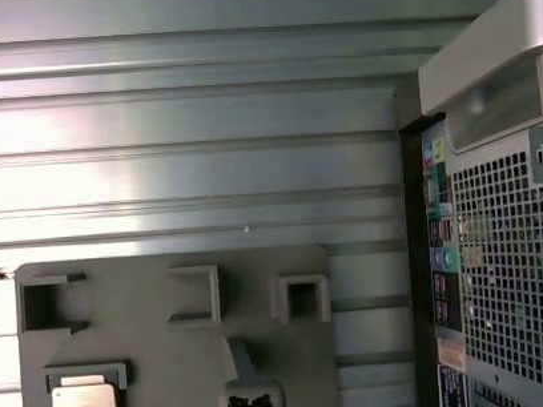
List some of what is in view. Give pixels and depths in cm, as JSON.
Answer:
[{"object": "grey fixture plate", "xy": [161, 358], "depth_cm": 35.2}]

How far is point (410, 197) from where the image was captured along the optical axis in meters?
0.369

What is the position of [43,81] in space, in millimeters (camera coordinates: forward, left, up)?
(367, 161, 86)

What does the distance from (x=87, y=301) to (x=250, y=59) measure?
20.6 cm

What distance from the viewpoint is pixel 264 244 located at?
37.4cm

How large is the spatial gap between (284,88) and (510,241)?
18.6 cm

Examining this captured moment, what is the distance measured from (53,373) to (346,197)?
0.235 meters

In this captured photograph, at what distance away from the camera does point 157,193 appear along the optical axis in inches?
14.49

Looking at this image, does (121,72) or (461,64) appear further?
(121,72)

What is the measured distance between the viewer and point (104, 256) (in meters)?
0.359

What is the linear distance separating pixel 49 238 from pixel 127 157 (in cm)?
7.9

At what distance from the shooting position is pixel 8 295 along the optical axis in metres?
0.350

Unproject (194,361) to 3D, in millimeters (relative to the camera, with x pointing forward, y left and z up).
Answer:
(355, 53, -109)

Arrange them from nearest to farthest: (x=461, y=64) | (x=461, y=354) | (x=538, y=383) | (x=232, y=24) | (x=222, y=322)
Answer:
(x=538, y=383) < (x=461, y=64) < (x=461, y=354) < (x=222, y=322) < (x=232, y=24)

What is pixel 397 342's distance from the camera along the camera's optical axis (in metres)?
0.377

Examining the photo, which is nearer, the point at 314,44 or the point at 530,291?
the point at 530,291

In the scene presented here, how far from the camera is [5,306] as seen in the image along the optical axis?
349 millimetres

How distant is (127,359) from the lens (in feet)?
1.147
